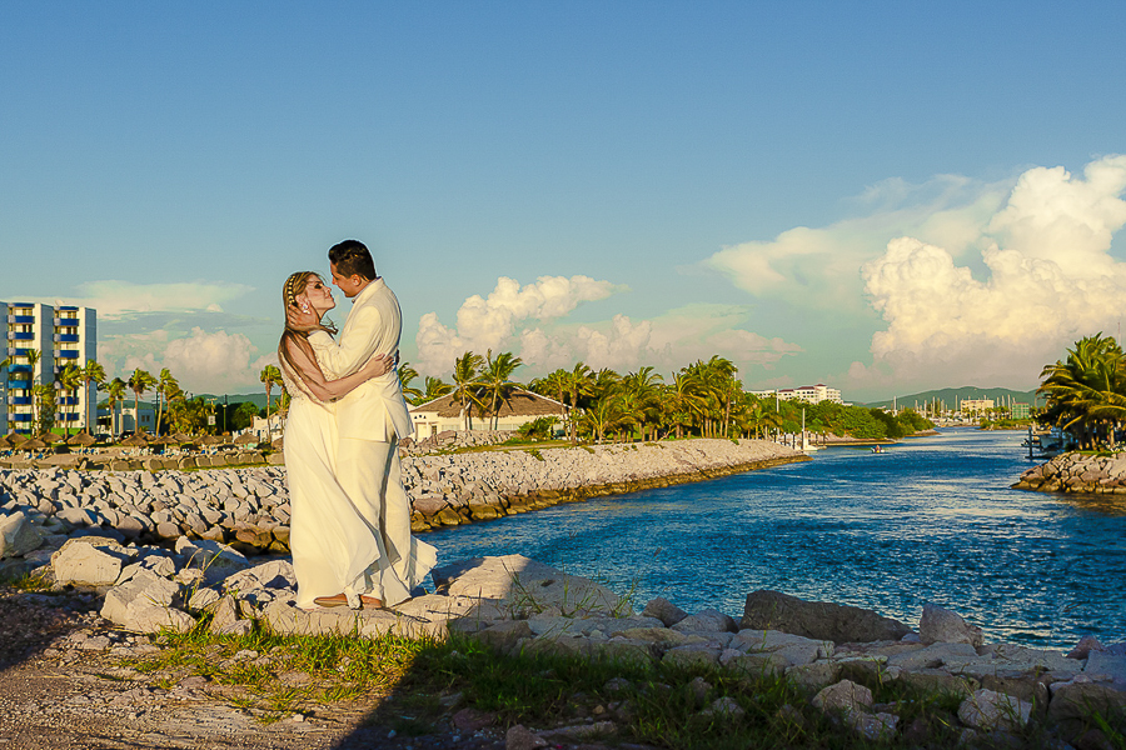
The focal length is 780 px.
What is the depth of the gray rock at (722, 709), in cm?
320.5
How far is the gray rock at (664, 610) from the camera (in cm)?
646.9
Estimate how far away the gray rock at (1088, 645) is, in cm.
486.5
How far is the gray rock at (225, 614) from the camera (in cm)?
498.0
